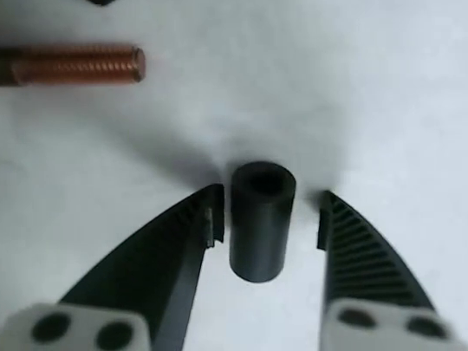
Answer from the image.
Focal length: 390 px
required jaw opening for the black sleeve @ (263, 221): 1.8 cm
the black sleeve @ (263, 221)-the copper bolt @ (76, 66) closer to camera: the copper bolt
